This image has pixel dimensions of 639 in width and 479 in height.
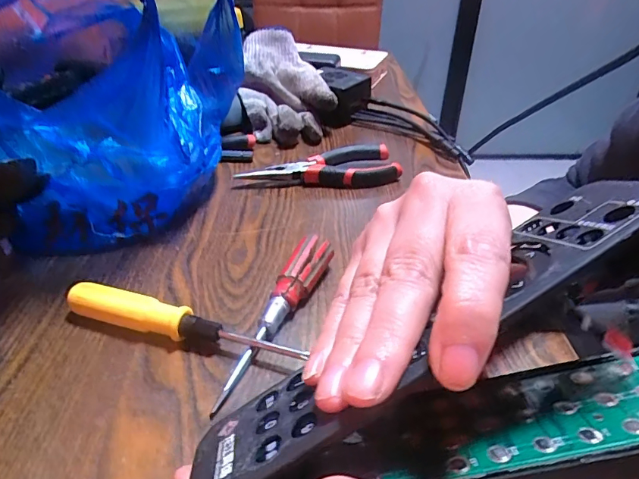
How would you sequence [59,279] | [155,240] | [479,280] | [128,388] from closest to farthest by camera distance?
[479,280] < [128,388] < [59,279] < [155,240]

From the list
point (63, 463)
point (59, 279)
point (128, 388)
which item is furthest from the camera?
point (59, 279)

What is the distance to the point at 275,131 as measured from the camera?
20.27 inches

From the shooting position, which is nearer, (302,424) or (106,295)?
(302,424)

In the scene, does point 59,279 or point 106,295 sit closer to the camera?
point 106,295

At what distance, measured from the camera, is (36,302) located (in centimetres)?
29.4

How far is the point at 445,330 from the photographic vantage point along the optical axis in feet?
0.373

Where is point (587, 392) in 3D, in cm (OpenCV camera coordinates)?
(8.4, 4.8, 13.8)

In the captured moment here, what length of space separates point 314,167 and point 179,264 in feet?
0.546

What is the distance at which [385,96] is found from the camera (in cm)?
73.4

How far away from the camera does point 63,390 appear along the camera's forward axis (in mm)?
240

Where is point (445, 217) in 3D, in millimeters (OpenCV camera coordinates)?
(44, -8, 155)

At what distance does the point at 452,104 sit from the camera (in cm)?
181.4

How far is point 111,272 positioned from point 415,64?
1.460 meters

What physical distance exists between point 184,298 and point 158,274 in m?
0.033

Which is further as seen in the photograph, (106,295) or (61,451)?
(106,295)

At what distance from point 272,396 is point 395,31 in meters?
1.396

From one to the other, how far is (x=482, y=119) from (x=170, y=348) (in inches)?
71.60

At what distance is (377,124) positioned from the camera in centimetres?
55.3

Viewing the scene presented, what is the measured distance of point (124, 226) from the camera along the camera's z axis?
347mm

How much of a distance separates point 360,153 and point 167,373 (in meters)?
0.295

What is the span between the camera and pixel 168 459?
0.693 feet

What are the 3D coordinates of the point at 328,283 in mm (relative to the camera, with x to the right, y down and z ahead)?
(6, 31, 317)
